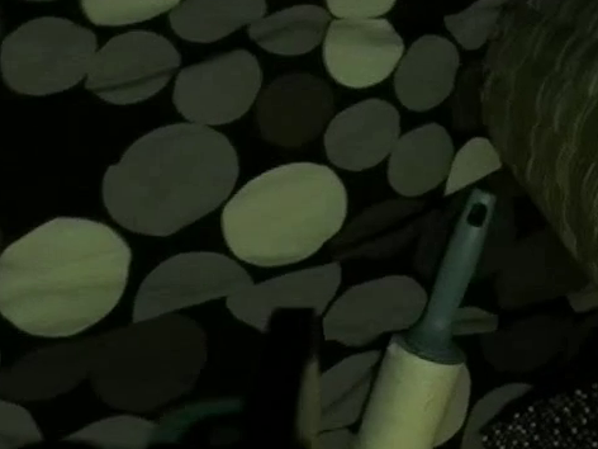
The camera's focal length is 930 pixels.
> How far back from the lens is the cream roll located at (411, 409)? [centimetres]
Roughly 72.8 centimetres.
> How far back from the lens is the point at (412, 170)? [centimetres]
Roughly 67.2 centimetres.
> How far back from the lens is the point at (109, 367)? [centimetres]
Roughly 67.7 centimetres.
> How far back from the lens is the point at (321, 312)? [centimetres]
Roughly 70.3 centimetres.
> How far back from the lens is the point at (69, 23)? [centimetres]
Roughly 55.3 centimetres.
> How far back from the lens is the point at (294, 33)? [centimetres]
Roughly 59.4 centimetres.
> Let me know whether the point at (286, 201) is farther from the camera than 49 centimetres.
Yes.
